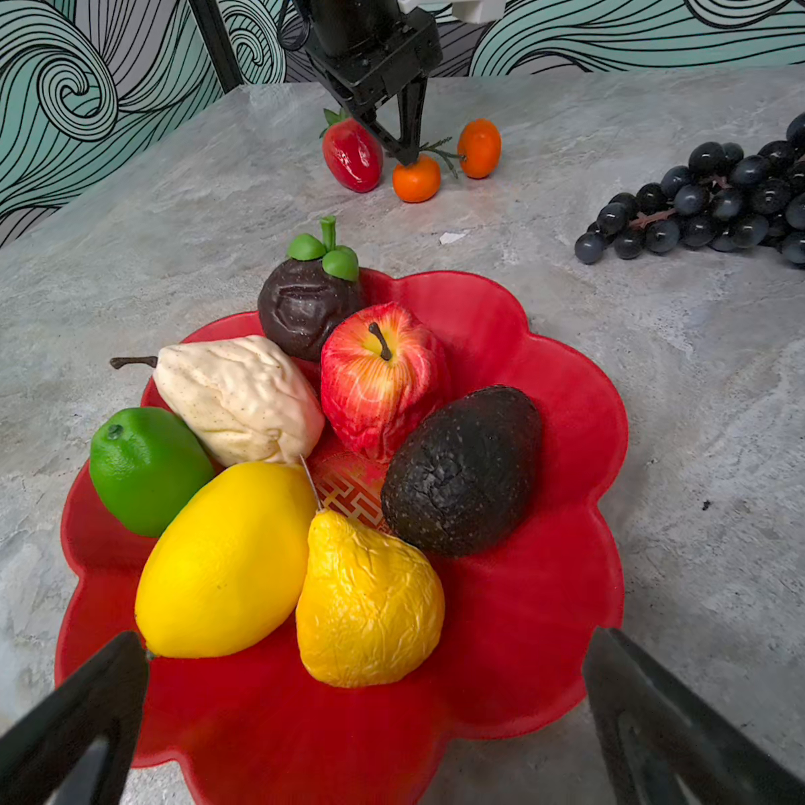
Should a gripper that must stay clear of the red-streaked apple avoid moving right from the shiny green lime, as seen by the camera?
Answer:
Yes.
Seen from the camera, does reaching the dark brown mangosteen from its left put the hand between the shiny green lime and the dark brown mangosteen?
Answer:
Yes.
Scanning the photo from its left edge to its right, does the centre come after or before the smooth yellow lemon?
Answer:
After.
